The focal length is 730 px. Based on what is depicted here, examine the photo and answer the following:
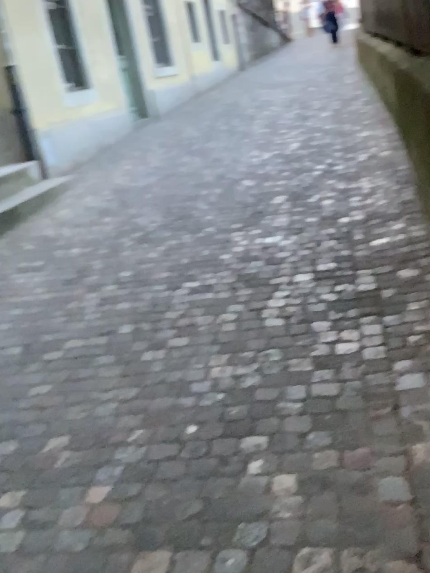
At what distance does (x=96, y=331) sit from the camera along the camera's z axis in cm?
351

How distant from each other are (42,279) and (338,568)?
2.98m

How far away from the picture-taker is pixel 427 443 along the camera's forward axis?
221 cm

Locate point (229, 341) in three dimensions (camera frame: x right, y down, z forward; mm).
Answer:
(64, 237, 3159)

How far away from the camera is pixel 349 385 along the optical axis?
104 inches

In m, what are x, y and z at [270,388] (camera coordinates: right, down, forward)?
(0.21, 0.38, 2.72)

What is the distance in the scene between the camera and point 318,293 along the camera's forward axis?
11.3ft

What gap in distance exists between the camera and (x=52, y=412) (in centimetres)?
283

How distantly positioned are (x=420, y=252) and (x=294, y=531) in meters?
2.03

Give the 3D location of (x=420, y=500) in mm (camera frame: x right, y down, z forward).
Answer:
(559, 584, 1984)

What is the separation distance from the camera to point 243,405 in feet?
8.69

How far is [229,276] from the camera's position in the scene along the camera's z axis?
3.88m

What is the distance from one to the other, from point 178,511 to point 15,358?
1503mm

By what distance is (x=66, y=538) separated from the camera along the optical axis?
7.00 ft

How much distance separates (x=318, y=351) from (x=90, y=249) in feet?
7.59

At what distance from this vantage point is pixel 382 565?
180 cm
